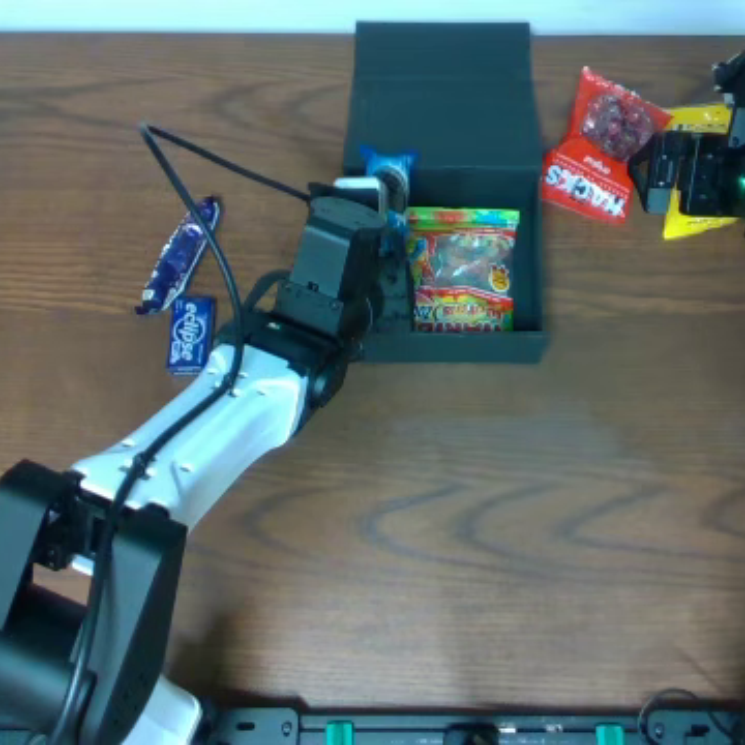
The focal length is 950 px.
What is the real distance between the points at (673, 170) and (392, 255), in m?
0.243
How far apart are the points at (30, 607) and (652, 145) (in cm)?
58.1
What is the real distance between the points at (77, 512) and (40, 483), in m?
0.026
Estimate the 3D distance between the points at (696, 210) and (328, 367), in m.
0.337
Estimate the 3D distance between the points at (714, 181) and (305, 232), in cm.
34.2
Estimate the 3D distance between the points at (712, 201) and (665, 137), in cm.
6.6
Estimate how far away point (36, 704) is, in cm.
44.6
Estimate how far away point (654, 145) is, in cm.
77.6
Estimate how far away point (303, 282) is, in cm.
66.7
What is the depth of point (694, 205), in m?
0.768
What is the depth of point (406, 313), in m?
0.794
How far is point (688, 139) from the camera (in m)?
0.769
